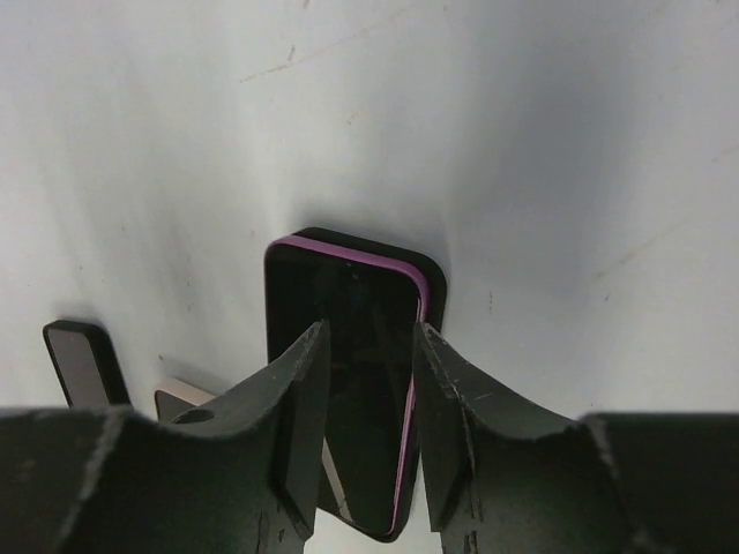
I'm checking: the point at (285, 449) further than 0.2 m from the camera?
No.
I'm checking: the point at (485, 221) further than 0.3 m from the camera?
No.
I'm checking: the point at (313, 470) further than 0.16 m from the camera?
No.
